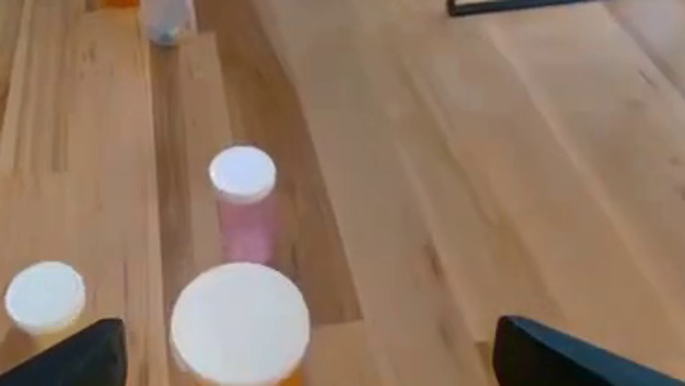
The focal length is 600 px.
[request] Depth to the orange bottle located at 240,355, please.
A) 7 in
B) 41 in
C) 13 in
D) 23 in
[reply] A
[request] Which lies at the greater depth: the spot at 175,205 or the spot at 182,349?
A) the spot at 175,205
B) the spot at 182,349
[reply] A
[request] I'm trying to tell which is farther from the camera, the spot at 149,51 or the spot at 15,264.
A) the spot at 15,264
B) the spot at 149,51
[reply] B
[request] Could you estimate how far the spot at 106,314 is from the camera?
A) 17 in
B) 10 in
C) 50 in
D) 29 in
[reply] B
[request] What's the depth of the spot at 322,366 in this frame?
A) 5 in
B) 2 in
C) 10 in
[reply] C
